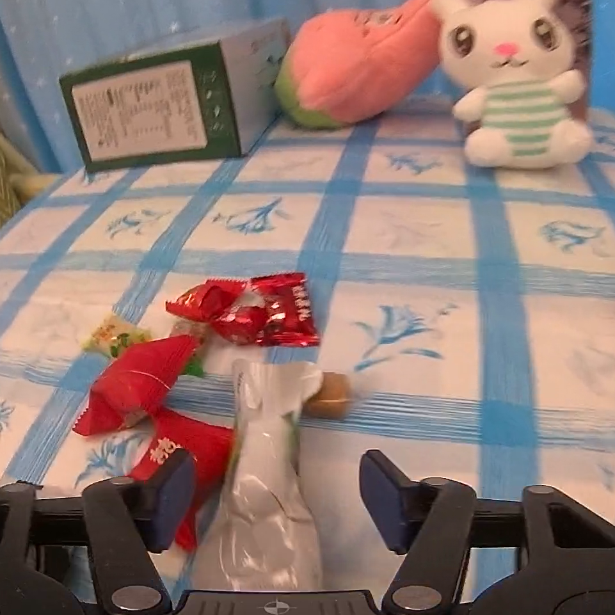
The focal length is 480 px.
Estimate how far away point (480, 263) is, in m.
0.29
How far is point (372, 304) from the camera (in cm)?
28.3
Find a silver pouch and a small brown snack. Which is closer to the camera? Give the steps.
Silver pouch: pixel (268, 479), depth ≈ 18.6 cm
Small brown snack: pixel (332, 399), depth ≈ 22.7 cm
Compare the depths: 18.6 < 22.7
Closer: silver pouch
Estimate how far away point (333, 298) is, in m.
0.29
